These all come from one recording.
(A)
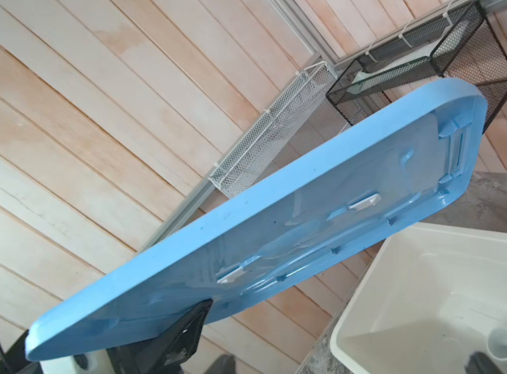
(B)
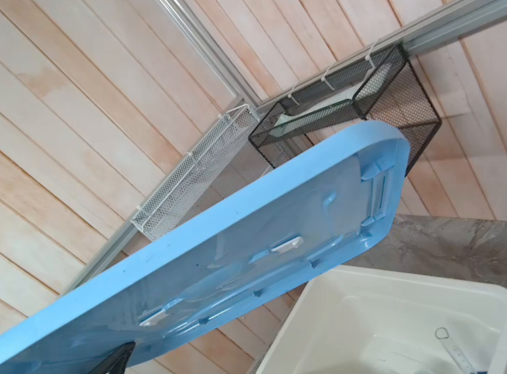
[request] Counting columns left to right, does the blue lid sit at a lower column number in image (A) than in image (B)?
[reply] No.
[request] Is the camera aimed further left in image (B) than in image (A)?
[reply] No.
